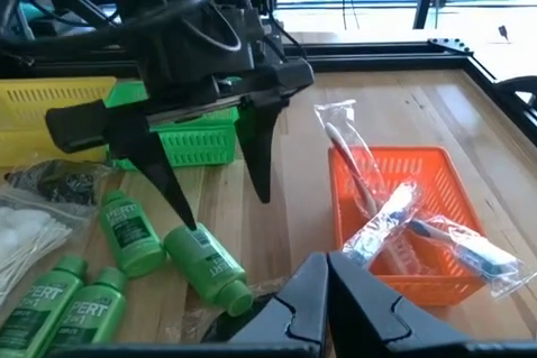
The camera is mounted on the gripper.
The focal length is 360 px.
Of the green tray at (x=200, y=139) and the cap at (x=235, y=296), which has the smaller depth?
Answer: the cap
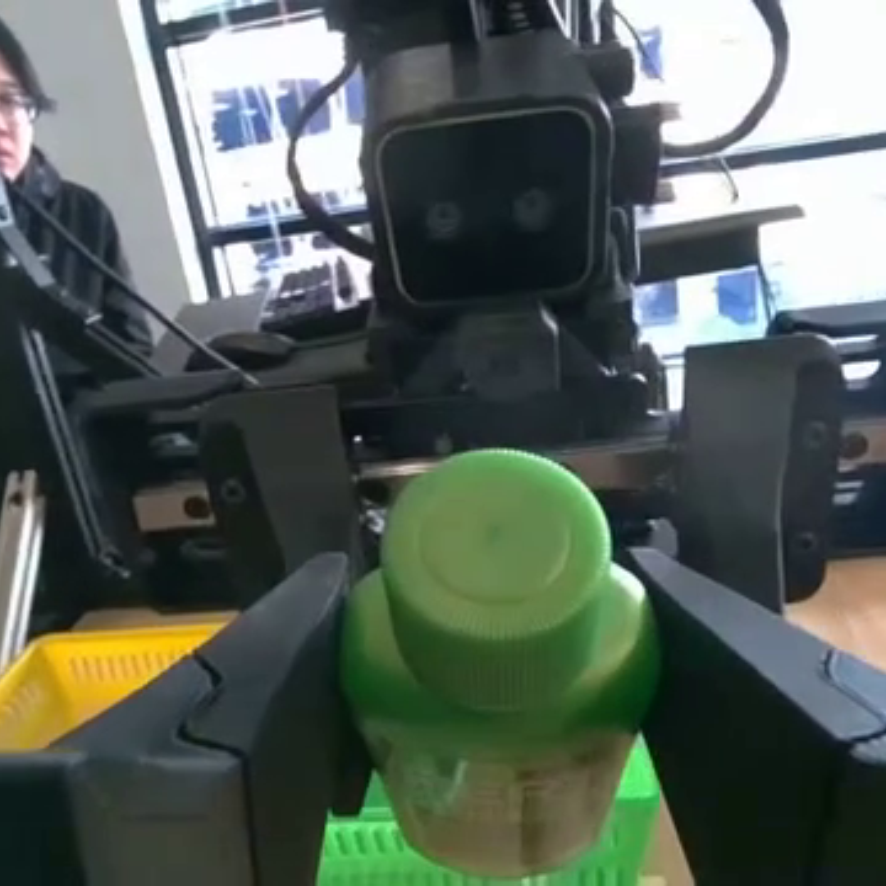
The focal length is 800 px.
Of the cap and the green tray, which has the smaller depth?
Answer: the cap
